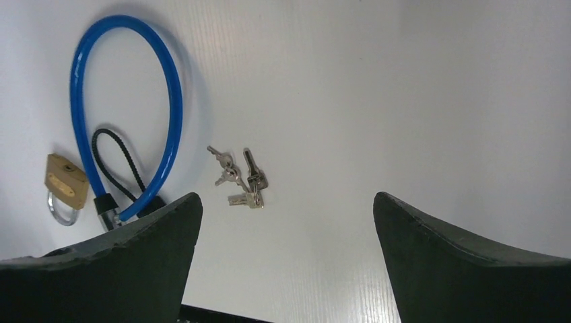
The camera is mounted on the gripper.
<question>Camera distance of the surface at (289, 73)? (in centimetres)</question>
<answer>Roughly 24.4 centimetres.</answer>
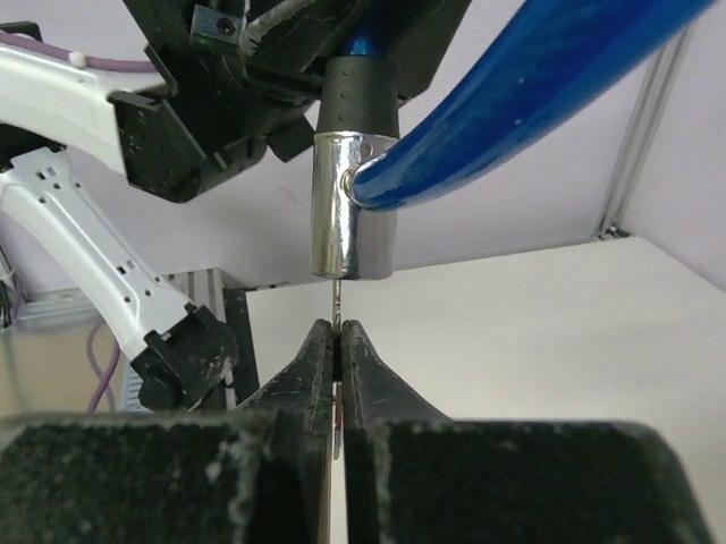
<question>Camera distance of the surface at (697, 458)? (in centimetres)</question>
<answer>Roughly 51.0 centimetres.</answer>
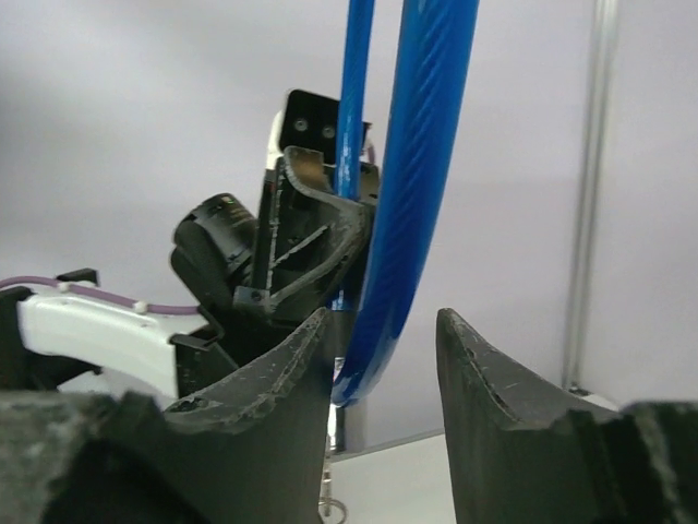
<question>Camera distance of the surface at (385, 100)? (in centimetres)</question>
<answer>Roughly 73.7 centimetres.</answer>
